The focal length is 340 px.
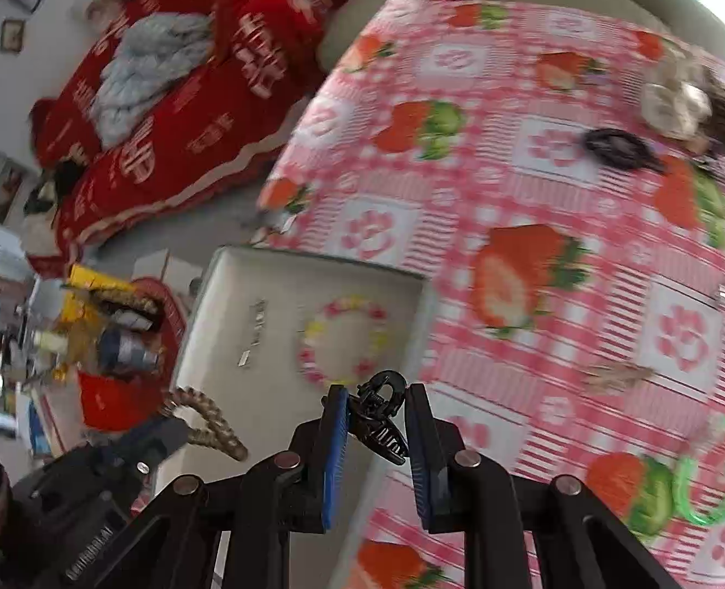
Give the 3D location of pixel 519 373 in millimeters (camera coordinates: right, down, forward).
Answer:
(99, 49, 192)

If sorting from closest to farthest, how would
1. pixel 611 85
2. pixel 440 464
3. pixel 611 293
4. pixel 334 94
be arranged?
1. pixel 440 464
2. pixel 611 293
3. pixel 611 85
4. pixel 334 94

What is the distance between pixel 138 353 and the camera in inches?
23.05

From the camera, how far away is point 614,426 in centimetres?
15.4

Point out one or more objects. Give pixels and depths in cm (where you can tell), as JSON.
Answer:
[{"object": "green bangle", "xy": [717, 472]}, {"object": "black hair clip", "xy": [618, 149], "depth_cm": 19.3}, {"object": "brown spiral hair tie", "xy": [209, 420]}, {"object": "pink strawberry tablecloth", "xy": [548, 168], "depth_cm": 22.4}, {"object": "beige scrunchie", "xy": [673, 97]}]

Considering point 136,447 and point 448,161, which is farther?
point 448,161

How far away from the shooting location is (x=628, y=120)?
0.662 feet

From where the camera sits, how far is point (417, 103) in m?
0.302

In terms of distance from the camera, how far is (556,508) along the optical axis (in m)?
0.057

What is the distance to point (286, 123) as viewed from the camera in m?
0.913

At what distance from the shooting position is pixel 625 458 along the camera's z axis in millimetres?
143

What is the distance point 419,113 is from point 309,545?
39.5 centimetres

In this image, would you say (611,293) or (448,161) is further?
(448,161)

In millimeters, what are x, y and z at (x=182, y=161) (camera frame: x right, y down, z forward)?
(-665, -495, 1046)

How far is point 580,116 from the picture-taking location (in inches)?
8.79

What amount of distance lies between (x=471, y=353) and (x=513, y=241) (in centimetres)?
8.5

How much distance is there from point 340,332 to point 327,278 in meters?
0.045

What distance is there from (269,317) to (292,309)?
2.4cm
